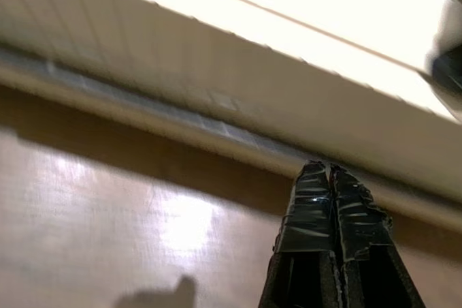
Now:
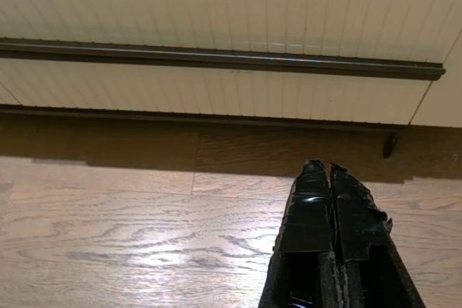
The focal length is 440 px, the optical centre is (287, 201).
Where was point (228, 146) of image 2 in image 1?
[203, 160]
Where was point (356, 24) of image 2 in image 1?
[425, 162]
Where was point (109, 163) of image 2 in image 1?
[48, 143]
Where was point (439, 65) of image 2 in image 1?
out of view
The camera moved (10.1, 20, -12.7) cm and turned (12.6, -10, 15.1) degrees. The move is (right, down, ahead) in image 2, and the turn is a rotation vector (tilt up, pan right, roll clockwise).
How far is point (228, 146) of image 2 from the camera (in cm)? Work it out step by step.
In image 1: (203, 160)
Lens distortion: small
Without the rotation = (203, 160) rotated by (-12.6, 10, -15.1) degrees = (285, 269)
Disparity in y = 269 − 146 = 123 px
Pixels from centre = 269 − 201 = 68 px
Depth = (focal length × move down − pixels from centre × move ahead) ÷ disparity = (440 × 20 − 68 × (-12.7)) ÷ 123 = (8800 − (-863.6)) ÷ 123 = 9663.6 ÷ 123 = 78.6 cm
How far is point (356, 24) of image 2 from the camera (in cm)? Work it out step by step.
In image 1: (425, 162)
Lens distortion: small
Without the rotation = (425, 162) rotated by (-12.6, 10, -15.1) degrees = (510, 211)
Disparity in y = 211 − 24 = 187 px
Pixels from centre = 211 − 201 = 10 px
Depth = (focal length × move down − pixels from centre × move ahead) ÷ disparity = (440 × 20 − 10 × (-12.7)) ÷ 187 = (8800 − (-127)) ÷ 187 = 8927 ÷ 187 = 47.7 cm
